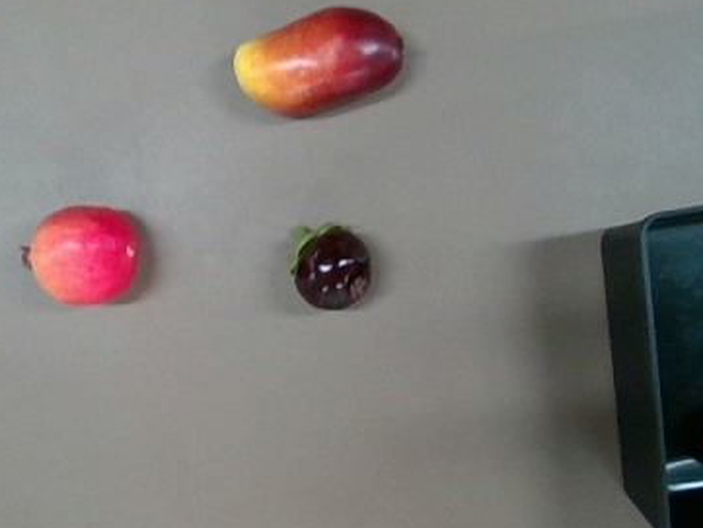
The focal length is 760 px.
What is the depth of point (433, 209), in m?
0.594
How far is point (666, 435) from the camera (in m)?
0.612
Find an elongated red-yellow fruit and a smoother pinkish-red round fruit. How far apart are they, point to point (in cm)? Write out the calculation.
Elongated red-yellow fruit: at (339, 53), depth ≈ 52.5 cm
Smoother pinkish-red round fruit: at (80, 254), depth ≈ 54.5 cm
Offset across the image ≈ 23.1 cm
Depth offset = 54.5 - 52.5 = 2.0 cm
Distance = √(offset across the image² + depth offset²) = √(23.1² + 2.0²) = 23.2 cm
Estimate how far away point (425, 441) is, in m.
0.624
